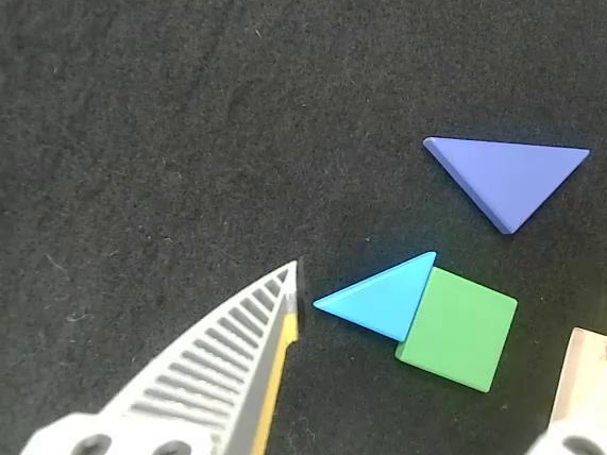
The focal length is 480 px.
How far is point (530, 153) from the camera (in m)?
0.181
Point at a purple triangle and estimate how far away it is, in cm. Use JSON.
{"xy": [510, 177], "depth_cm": 17.9}
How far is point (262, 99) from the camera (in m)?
0.174
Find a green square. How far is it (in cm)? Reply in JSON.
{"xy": [459, 327], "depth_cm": 16.9}
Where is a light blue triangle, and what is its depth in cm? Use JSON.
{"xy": [383, 296], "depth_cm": 16.6}
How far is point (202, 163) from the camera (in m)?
0.168
